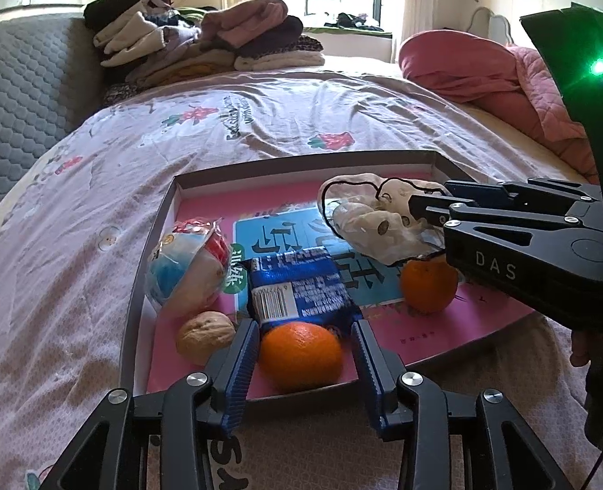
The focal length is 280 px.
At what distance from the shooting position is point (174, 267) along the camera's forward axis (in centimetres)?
13.9

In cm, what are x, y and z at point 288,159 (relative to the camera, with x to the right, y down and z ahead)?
(-1.4, -8.8, 27.5)

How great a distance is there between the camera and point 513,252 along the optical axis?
7.0cm

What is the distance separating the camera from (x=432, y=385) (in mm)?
69

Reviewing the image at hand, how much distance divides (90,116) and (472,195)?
1212 mm

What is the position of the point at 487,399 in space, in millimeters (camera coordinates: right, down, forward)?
(55, 45, 58)

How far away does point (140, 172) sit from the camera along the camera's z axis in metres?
0.316

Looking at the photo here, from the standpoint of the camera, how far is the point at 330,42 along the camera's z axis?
220.7 cm

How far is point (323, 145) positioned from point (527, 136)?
62.3 centimetres

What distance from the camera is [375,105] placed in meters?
0.500

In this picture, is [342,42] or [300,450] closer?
[300,450]

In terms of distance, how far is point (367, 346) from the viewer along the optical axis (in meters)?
0.093

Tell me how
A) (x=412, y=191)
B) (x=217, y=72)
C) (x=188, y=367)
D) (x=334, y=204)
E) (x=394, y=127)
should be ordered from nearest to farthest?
(x=188, y=367), (x=412, y=191), (x=334, y=204), (x=394, y=127), (x=217, y=72)

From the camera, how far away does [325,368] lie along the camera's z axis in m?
0.111

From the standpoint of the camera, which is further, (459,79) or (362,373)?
(459,79)

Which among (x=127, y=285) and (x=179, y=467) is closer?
(x=179, y=467)

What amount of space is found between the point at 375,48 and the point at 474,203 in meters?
3.032

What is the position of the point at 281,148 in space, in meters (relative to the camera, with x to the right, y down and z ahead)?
(-0.027, -0.130, 0.354)

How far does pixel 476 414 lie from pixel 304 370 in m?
0.073

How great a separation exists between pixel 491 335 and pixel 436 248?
61 millimetres

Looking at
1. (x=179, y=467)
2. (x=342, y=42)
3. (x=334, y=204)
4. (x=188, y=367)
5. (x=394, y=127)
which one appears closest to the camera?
(x=179, y=467)

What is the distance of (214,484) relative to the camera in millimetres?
94

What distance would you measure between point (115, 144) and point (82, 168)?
85 mm
